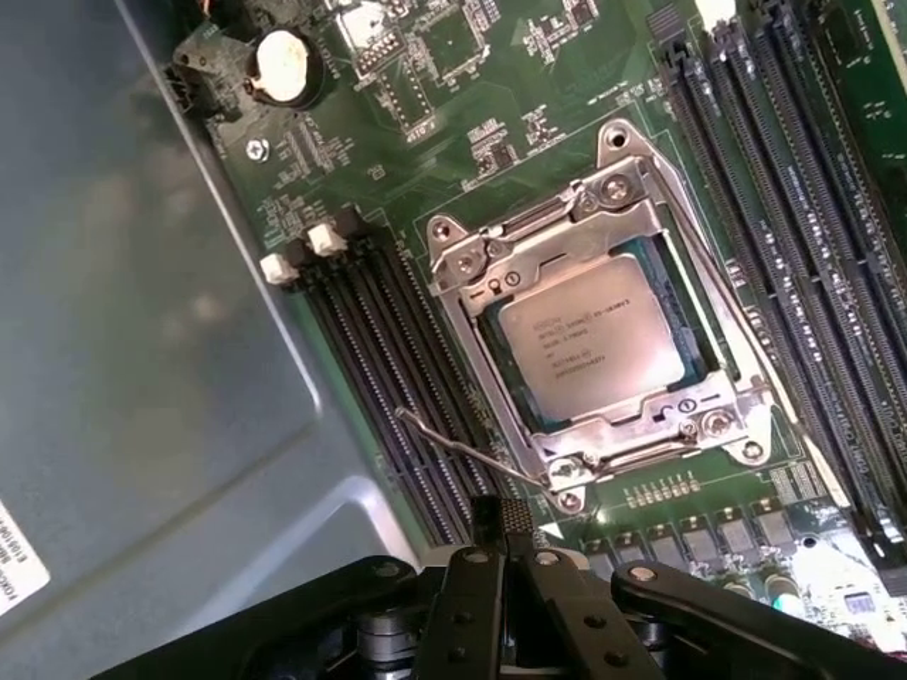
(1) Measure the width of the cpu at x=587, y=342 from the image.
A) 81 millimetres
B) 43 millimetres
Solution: B
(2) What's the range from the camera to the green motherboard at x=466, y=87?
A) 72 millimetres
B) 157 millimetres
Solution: B
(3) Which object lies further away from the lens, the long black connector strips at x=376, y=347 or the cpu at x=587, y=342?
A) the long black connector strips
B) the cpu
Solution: A
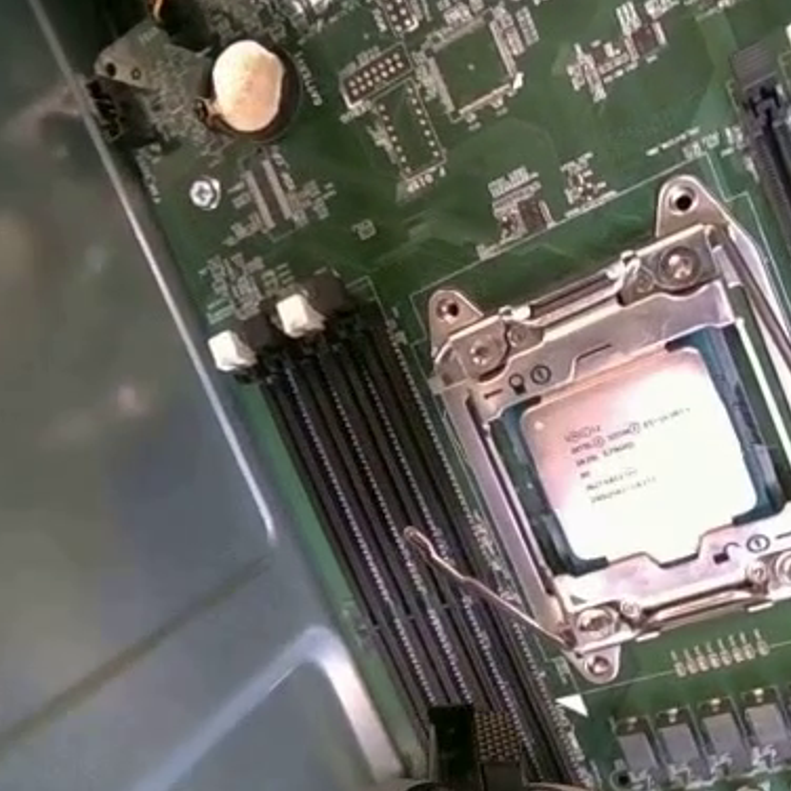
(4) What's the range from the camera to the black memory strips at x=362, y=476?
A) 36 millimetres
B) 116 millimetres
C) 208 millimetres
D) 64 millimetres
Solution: C
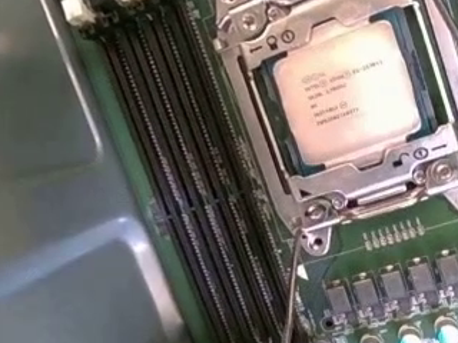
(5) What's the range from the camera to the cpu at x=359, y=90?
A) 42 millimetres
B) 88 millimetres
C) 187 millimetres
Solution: C
